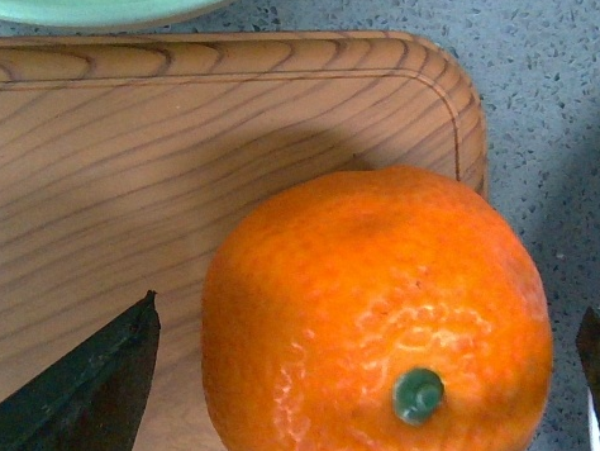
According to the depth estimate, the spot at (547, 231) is 7 inches from the camera.
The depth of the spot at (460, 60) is 6 inches.
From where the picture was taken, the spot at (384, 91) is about 6 inches away.
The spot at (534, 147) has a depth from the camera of 7 inches.
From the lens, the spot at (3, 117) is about 5 inches away.
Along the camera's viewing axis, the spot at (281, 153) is 6 inches out.
